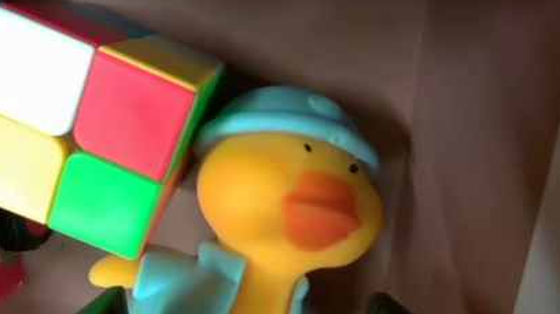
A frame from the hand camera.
the spot at pixel (14, 128) depth from viewpoint (meters): 0.11
more remote of the spot at pixel (317, 220) and the spot at pixel (360, 4): spot at pixel (360, 4)
Distance (the spot at pixel (8, 87), the spot at pixel (360, 4)) (meters): 0.10
the spot at pixel (369, 6) to the spot at pixel (229, 7) straight line (meters): 0.05
the spot at pixel (111, 295) distance from lens (meters): 0.08
